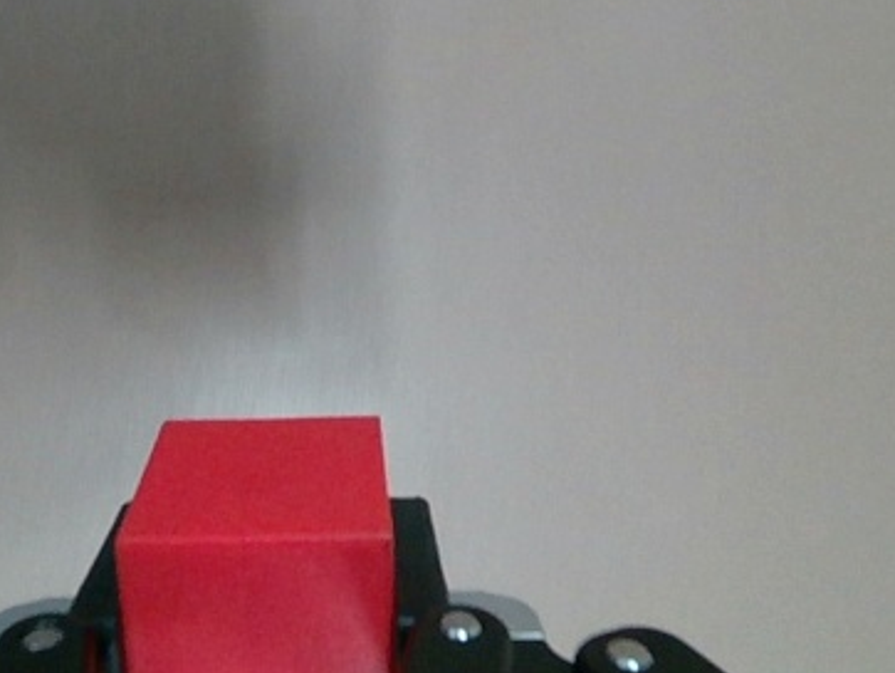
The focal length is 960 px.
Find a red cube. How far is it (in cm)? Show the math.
Position in the image: (258, 562)
Opposite edges: (123, 597), (395, 591)
Size in the image = sqrt((395 - 123)^2 + (597 - 591)^2) = 272 px
Physical size: about 3.4 cm
Depth = focal length * physical size / size in the image = 960 * 3.4 / 272 = 12.0 cm
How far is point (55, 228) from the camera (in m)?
0.25
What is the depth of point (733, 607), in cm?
27.8
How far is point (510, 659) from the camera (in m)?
0.11
